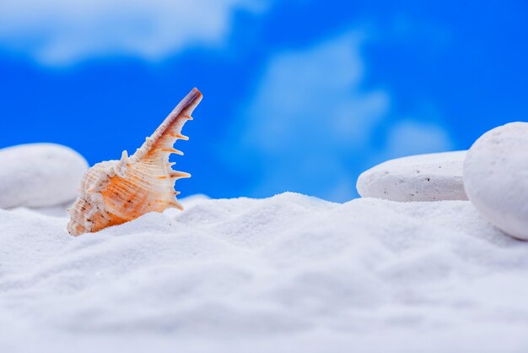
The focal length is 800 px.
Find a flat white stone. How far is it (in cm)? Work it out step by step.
Pixel: (416, 178)
Edges: (356, 185), (461, 174)
Size in the image = √((461 − 356)² + (185 − 174)²) = 106 px
True size ≈ 4.6 cm
Distance from the camera = focal length × true size ÷ size in the image = 800 × 4.6 ÷ 106 = 34.7 cm
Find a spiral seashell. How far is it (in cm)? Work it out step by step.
Pixel: (133, 179)
Edges: (72, 235), (201, 100)
Size in the image = √((201 − 72)² + (235 − 100)²) = 187 px
True size ≈ 7.6 cm
Distance from the camera = focal length × true size ÷ size in the image = 800 × 7.6 ÷ 187 = 32.5 cm
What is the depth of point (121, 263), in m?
0.27
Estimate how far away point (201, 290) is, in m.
0.23
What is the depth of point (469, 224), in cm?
28.2
